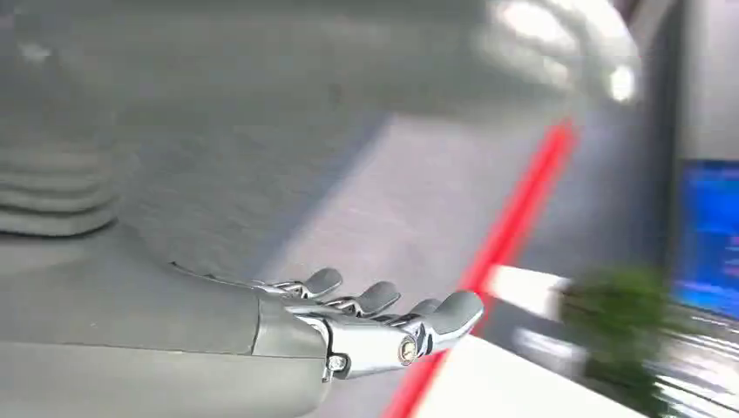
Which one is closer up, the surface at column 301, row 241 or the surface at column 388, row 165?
The surface at column 301, row 241 is the nearer one.
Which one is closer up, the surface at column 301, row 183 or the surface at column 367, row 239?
The surface at column 301, row 183 is the nearer one.
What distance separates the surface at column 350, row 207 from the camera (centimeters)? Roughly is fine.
Estimated at 156 centimetres.
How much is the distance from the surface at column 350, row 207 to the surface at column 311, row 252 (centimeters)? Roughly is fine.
Just about 25 centimetres.
